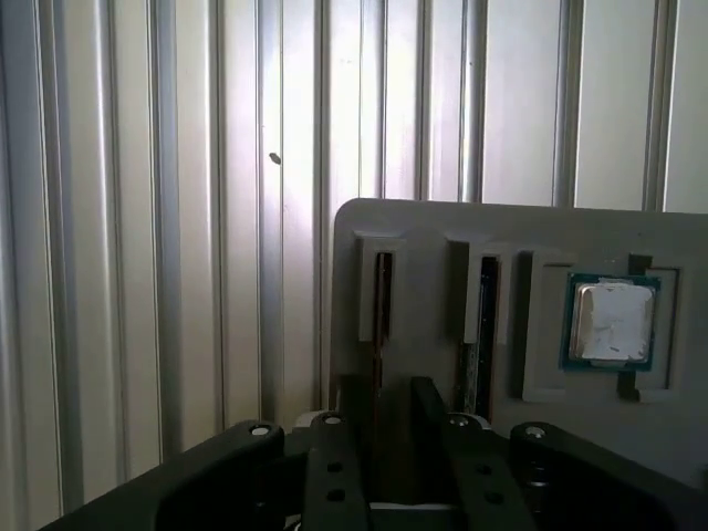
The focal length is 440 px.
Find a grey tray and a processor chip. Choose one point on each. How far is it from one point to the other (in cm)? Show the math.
Grey tray: at (433, 227), depth ~ 16.6 cm
Processor chip: at (612, 322), depth ~ 16.3 cm
Difference across the image ~ 7.6 cm
Depth difference = 16.6 - 16.3 = 0.3 cm
Distance = sqrt(difference across the image**2 + depth difference**2) = sqrt(7.6**2 + 0.3**2) = 7.6 cm
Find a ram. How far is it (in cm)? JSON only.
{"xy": [381, 298], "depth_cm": 14.8}
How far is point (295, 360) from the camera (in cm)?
17.7
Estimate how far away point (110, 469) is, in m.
0.175
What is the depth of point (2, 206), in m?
0.164
